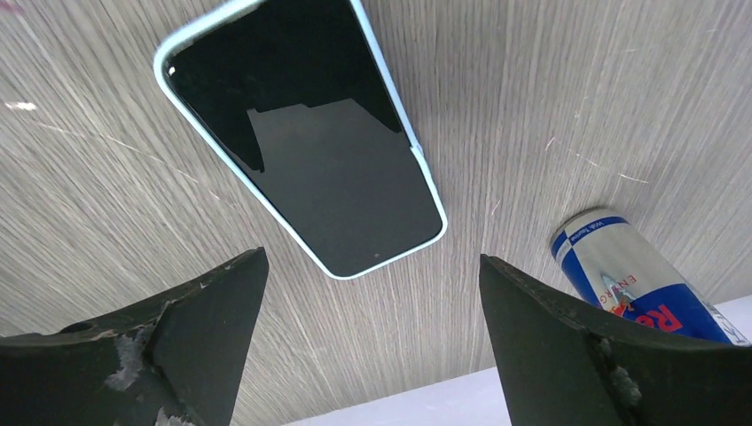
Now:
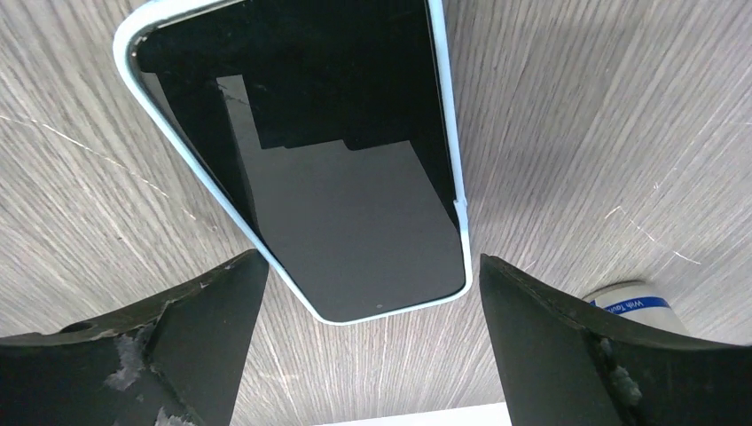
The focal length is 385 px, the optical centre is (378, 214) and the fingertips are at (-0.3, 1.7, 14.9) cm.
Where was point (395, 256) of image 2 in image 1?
[379, 204]
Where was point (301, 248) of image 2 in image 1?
[303, 207]
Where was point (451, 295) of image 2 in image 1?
[434, 237]
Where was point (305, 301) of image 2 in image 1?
[315, 258]
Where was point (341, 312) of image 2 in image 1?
[347, 266]
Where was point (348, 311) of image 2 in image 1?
[353, 263]
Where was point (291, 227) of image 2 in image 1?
[292, 189]
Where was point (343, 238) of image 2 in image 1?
[334, 193]
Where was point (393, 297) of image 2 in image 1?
[386, 245]
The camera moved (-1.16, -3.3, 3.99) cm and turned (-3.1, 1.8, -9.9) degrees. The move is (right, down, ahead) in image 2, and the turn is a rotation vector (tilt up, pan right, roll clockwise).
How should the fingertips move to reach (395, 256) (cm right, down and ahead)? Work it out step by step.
In image 1: (379, 204)
Lens distortion: small
Corrected for the turn = (379, 204) rotated by (3.1, -1.8, 9.9) degrees = (370, 182)
Shift in y = 182 - 256 = -74 px
Pixels from centre = 182 - 214 = -32 px
Depth = (focal length · move down - pixels from centre · move ahead) / shift = (385 · (-3.3) - (-32) · 3.99) / (-74) = (-1270.5 - (-127.68)) / (-74) = -1142.82 / (-74) = 15.4 cm
Right of the camera = (x - centre x) · depth / focal length = (395 - 378) · 15.4 / 385 = 0.7 cm
Down from the camera = (y - centre y) · depth / focal length = (256 - 214) · 15.4 / 385 = 1.7 cm
Offset = (right, down, depth) - fingertips = (0.7, 1.7, 15.4) - (-0.3, 1.7, 14.9) = (1.0, 0.0, 0.5) cm
Between the fingers? yes
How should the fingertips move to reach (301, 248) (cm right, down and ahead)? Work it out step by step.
In image 1: (303, 207)
Lens distortion: small
Corrected for the turn = (303, 207) rotated by (3.1, -1.8, 9.9) degrees = (294, 172)
Shift in y = 172 - 248 = -76 px
Pixels from centre = 172 - 214 = -42 px
Depth = (focal length · move down - pixels from centre · move ahead) / shift = (385 · (-3.3) - (-42) · 3.99) / (-76) = (-1270.5 - (-167.58)) / (-76) = -1102.92 / (-76) = 14.5 cm
Right of the camera = (x - centre x) · depth / focal length = (301 - 378) · 14.5 / 385 = -2.9 cm
Down from the camera = (y - centre y) · depth / focal length = (248 - 214) · 14.5 / 385 = 1.3 cm
Offset = (right, down, depth) - fingertips = (-2.9, 1.3, 14.5) - (-0.3, 1.7, 14.9) = (-2.6, -0.4, -0.4) cm
Between the fingers? maybe
